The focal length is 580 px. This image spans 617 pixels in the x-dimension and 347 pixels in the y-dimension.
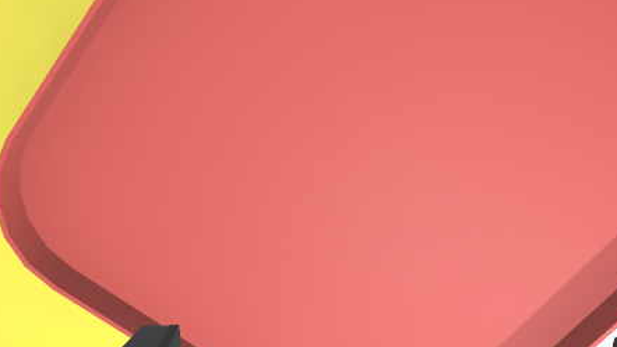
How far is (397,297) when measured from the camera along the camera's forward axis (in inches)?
9.81

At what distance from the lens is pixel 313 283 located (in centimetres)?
24.9

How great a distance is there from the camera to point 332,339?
0.258 metres

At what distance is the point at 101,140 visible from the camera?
0.767 feet

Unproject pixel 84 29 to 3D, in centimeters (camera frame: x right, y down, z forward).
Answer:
(-7.7, -5.0, 20.5)

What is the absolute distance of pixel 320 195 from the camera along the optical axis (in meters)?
0.236

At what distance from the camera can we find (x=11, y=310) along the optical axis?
266mm

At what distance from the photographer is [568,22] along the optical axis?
207 mm

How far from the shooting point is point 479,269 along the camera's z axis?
9.54 inches
